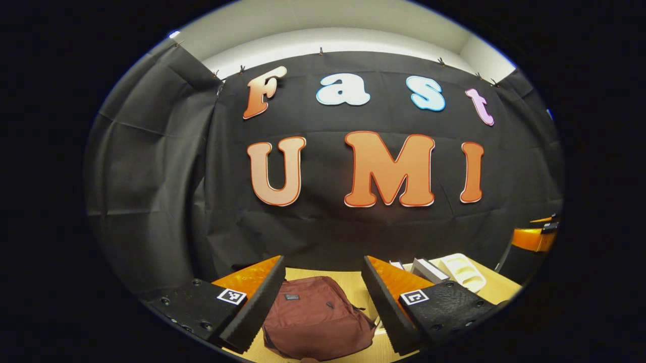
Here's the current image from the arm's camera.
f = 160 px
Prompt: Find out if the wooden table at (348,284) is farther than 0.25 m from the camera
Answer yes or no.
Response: Yes

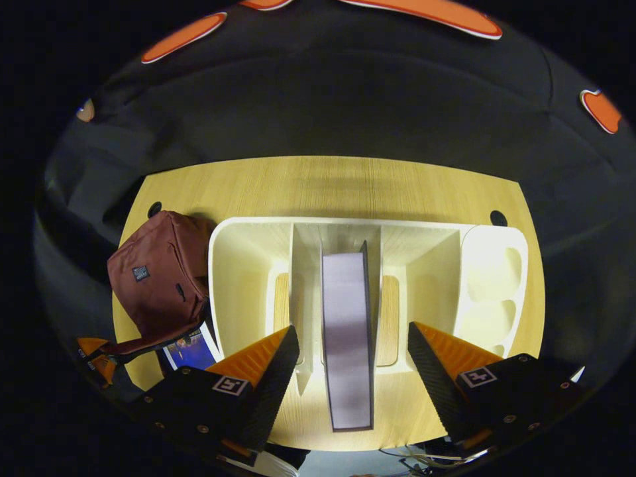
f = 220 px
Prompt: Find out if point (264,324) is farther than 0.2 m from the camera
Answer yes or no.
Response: Yes

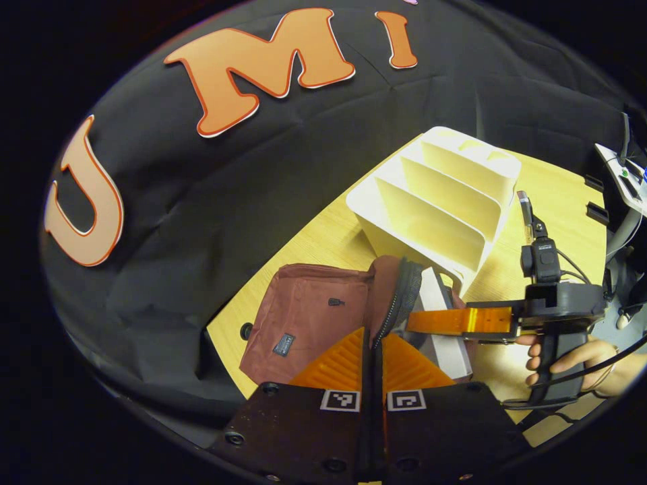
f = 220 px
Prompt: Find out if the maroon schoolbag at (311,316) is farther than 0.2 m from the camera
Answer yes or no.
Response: Yes

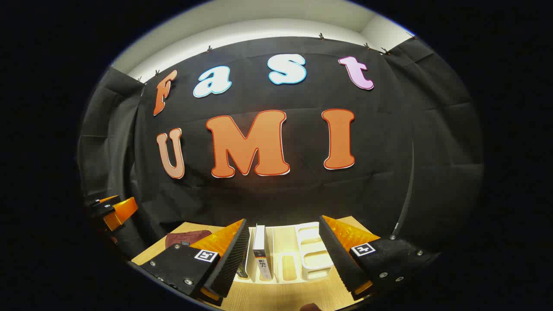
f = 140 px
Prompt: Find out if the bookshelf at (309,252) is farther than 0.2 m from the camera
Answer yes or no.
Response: Yes

